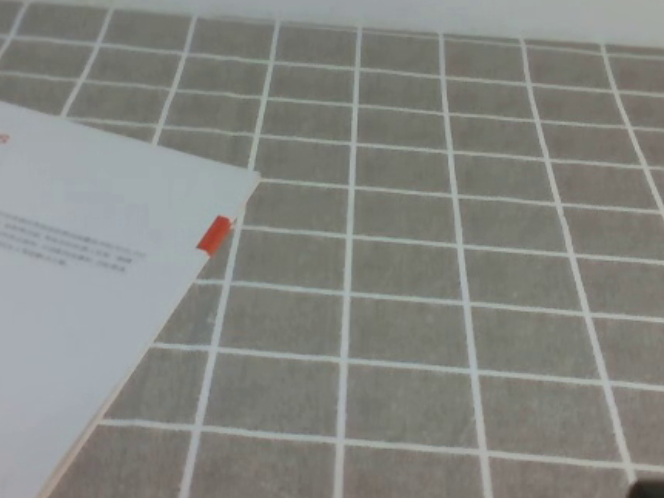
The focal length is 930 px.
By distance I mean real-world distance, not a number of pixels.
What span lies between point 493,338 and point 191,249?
0.128 meters

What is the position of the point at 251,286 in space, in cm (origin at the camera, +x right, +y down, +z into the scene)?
(-3.2, 1.5, 37.1)

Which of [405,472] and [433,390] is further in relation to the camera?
[433,390]

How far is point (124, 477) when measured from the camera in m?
0.292

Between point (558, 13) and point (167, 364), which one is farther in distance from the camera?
point (558, 13)

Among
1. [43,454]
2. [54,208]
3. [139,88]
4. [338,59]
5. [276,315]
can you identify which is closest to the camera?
[43,454]

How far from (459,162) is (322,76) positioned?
103 mm

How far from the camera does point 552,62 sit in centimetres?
54.8

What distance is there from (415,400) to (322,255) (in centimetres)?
8.7

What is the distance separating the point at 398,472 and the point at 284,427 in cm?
4.1

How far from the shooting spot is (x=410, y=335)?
1.166ft

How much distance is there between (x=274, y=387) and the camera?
328 millimetres

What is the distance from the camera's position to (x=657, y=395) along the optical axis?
340 millimetres

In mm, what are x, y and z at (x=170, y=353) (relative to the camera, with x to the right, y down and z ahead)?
(-59, 38, 337)

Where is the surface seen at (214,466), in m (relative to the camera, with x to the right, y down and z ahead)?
(-0.038, 0.070, 0.298)

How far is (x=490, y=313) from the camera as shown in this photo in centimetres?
36.9

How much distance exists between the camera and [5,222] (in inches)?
15.19

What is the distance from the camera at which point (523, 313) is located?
0.371m

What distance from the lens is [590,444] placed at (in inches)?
12.53

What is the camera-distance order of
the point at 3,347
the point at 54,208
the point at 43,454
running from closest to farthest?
1. the point at 43,454
2. the point at 3,347
3. the point at 54,208

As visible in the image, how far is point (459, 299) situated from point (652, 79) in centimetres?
24.1

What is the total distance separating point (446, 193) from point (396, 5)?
0.169m
